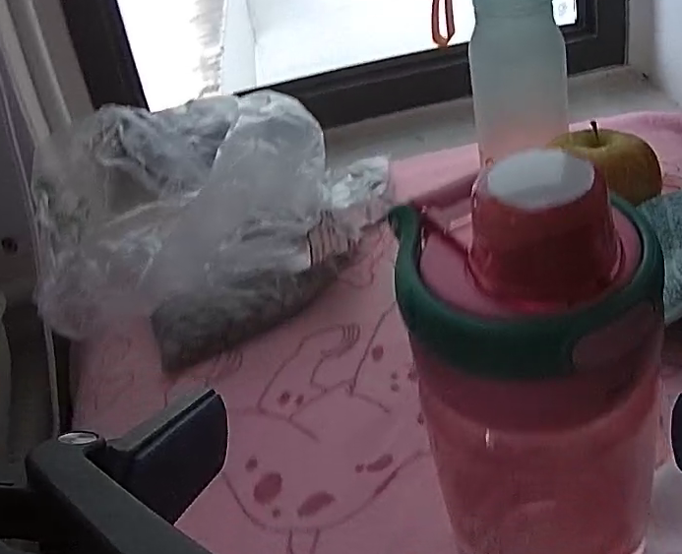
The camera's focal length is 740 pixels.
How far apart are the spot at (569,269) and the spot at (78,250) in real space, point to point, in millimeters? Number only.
338
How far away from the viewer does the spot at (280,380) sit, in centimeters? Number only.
39.2
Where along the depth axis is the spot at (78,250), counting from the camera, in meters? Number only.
0.420
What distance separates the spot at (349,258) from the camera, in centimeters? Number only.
46.6
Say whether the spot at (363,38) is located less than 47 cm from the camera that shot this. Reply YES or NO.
NO.
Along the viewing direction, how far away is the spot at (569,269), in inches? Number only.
6.1
